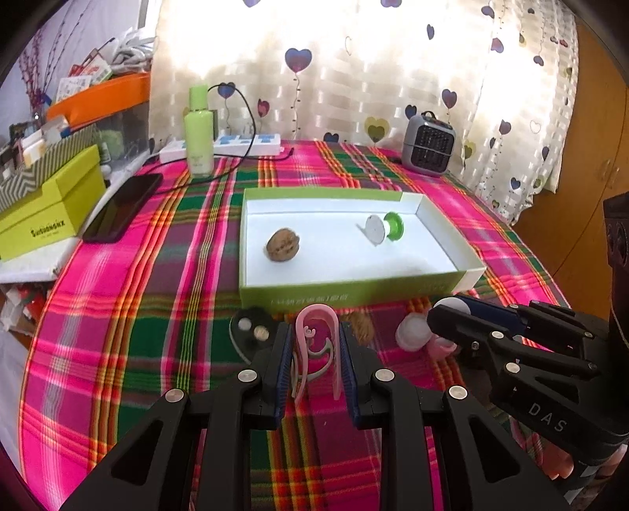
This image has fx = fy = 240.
Query: Using screen coordinates where y increases downward, is the dy needed to move a cursor from the black disc to the walnut positive or negative?
Options: positive | negative
Result: negative
Query: Suppose a lens blur is added that grows stronger with distance from the camera. Which of the black disc or the green-and-white spool would be less blurred?
Options: the green-and-white spool | the black disc
Result: the black disc
Query: Suppose the lens is sharp at the distance of the black disc. Is the green-and-white spool blurry from being behind the focus or in front of the focus?
Options: in front of the focus | behind the focus
Result: behind the focus
Query: Sliding the white round lid away from the phone? Push it left or right, as the camera sees it?
Options: left | right
Result: right
Query: Suppose the pink clip and the white round lid trade spots. Would the pink clip then be the one farther right in the image?
Options: yes | no
Result: yes
Query: First claim: the pink clip is closer to the camera than the phone. Second claim: the phone is closer to the camera than the pink clip. Which should be rejected, the first claim or the second claim?
Options: the second claim | the first claim
Result: the second claim
